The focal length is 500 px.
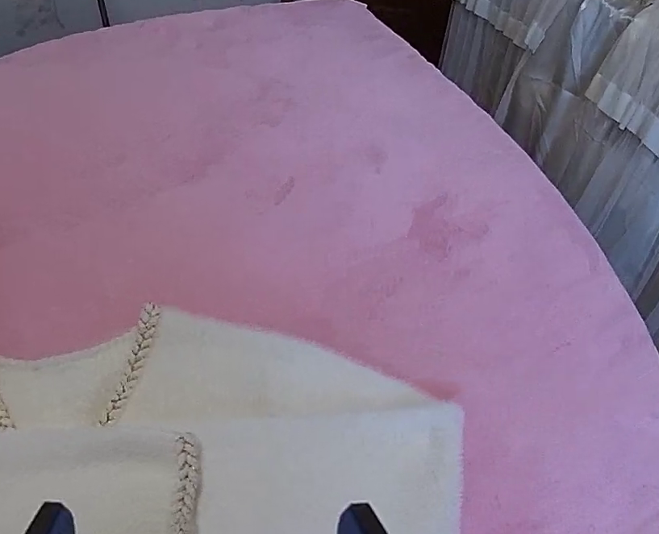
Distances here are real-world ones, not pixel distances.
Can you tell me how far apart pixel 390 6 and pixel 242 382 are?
273.1 centimetres

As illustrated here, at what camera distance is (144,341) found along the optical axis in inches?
15.39

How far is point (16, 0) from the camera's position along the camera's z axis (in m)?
1.500

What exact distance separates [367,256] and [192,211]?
20.3 centimetres

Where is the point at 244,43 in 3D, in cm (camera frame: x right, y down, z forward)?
(-14.9, -48.3, 97.8)

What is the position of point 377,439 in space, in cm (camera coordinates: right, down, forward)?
(3.9, 12.6, 35.5)

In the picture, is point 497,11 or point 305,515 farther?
point 497,11

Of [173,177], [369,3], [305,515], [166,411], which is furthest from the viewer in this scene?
[369,3]

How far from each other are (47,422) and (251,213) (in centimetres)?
31.0

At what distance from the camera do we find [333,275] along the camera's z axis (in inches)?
19.06

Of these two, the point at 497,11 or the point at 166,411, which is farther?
the point at 497,11

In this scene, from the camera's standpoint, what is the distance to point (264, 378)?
0.384 m

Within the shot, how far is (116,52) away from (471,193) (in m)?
0.841

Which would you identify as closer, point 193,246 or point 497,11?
point 193,246

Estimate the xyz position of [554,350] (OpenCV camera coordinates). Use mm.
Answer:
(221, 67, 441)

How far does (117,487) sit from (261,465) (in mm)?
109

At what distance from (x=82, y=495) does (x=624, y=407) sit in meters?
0.484

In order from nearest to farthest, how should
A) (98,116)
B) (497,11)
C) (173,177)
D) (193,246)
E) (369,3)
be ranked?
(193,246) → (173,177) → (98,116) → (497,11) → (369,3)

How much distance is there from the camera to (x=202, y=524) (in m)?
0.298

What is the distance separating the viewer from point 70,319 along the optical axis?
1.406ft

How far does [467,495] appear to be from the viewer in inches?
13.10

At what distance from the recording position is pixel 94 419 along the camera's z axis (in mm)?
351

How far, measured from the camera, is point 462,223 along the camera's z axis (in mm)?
559
